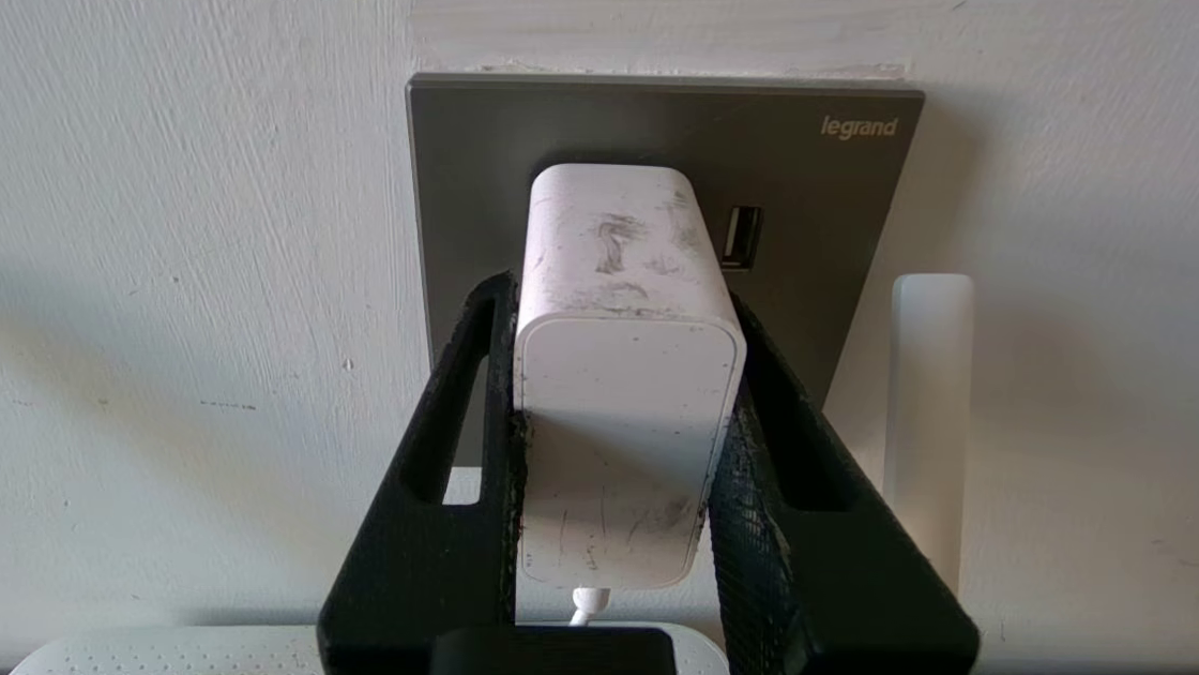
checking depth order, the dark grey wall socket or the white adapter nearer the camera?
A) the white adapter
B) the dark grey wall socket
A
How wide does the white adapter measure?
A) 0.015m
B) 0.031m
B
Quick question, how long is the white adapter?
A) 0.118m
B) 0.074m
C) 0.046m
B
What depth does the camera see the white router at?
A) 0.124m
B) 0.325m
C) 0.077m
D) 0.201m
D
